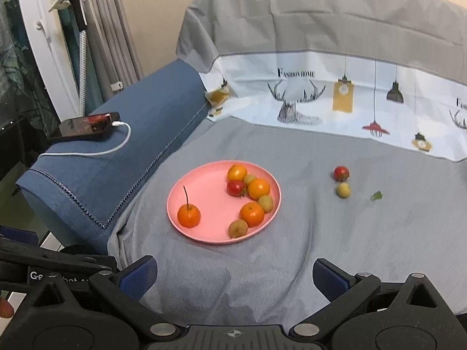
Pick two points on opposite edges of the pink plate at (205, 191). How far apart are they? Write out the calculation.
Actual size ≈ 19.7 cm
Opposite edges: (167, 213), (280, 191)
Size in the image = √((280 - 167)² + (213 - 191)²) = 115 px
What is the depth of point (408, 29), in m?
0.441
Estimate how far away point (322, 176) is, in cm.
46.5
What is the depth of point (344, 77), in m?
0.594
